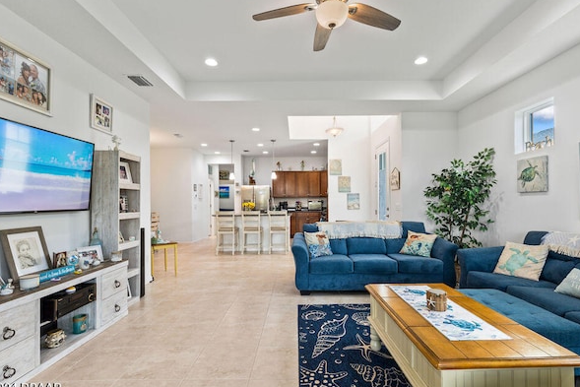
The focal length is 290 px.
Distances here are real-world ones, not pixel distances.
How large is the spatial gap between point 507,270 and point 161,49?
4617mm

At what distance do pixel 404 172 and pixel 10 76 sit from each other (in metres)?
5.08

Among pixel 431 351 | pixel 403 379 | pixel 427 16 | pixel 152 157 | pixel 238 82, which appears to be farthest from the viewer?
pixel 152 157

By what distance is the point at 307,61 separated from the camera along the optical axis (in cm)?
389

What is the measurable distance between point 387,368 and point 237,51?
12.0ft

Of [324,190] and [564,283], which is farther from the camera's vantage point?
[324,190]

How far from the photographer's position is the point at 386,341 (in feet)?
6.98

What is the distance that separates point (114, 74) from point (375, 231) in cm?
411

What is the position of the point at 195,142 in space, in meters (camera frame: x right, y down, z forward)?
(-2.53, -1.37, 7.88)

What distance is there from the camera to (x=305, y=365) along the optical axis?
2191 millimetres

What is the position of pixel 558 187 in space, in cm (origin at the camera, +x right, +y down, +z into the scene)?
(296, -6, 319)

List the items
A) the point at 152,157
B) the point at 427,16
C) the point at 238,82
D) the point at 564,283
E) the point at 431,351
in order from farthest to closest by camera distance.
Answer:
the point at 152,157
the point at 238,82
the point at 427,16
the point at 564,283
the point at 431,351

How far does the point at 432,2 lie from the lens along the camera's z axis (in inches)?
108

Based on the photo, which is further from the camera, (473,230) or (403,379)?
(473,230)

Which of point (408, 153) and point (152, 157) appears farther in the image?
point (152, 157)

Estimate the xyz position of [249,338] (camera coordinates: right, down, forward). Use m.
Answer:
(-0.37, 1.32, 2.66)

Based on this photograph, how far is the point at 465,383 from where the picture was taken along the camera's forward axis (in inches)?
54.3

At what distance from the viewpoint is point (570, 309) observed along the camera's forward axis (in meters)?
2.10

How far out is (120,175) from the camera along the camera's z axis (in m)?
3.51

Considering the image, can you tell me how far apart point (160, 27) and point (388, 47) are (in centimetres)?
260

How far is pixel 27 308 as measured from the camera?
2.07 metres

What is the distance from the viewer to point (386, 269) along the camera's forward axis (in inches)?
150

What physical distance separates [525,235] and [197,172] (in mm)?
8254
